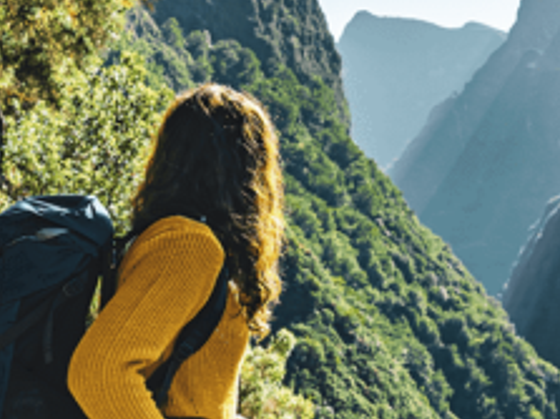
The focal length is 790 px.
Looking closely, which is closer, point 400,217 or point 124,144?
point 124,144

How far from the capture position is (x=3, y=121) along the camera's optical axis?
895cm

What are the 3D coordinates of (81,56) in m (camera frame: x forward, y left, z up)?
(7.64, 1.58, 1.35)

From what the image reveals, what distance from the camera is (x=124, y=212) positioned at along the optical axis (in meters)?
7.87

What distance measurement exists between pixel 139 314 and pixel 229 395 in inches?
18.0

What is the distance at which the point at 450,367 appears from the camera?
207ft

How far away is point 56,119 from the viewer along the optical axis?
8.08m

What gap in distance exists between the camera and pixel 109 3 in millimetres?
6991

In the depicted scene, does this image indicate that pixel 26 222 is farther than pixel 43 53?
No

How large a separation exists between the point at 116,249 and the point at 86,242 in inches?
7.1

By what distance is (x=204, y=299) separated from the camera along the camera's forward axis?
1.84 m

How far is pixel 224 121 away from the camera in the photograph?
79.5 inches

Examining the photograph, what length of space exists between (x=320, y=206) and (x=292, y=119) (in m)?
12.2

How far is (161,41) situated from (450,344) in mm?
34109

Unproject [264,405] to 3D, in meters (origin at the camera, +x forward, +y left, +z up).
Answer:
(10.46, 0.06, -2.44)

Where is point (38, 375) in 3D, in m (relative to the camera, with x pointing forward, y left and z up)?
(1.82, 0.45, -0.33)

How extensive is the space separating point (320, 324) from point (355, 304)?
5.86 metres

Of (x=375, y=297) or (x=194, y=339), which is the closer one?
(x=194, y=339)

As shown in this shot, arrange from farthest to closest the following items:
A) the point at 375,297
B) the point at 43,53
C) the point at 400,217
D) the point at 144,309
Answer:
the point at 400,217, the point at 375,297, the point at 43,53, the point at 144,309

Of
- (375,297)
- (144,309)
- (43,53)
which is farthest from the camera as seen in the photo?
(375,297)

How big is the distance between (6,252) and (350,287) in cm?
5423

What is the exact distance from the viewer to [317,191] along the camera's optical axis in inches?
2525

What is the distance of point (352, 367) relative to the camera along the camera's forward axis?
45595 mm
